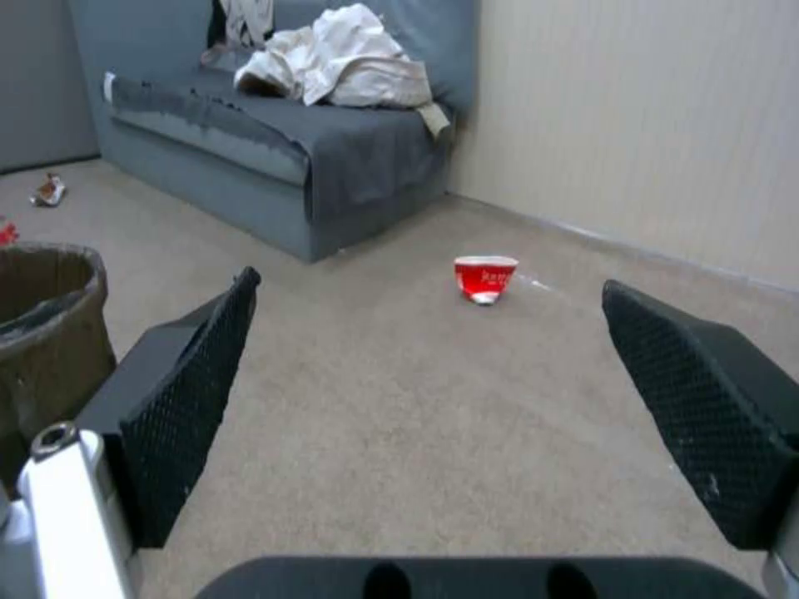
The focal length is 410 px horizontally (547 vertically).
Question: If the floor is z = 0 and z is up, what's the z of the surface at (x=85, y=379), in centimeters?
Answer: 17.1 centimetres

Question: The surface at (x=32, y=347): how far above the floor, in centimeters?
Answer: 22.9 centimetres

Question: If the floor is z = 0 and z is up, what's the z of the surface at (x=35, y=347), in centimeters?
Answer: 22.7 centimetres

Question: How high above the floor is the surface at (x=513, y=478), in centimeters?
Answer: 0.0 centimetres

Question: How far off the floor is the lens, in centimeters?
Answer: 44.7 centimetres

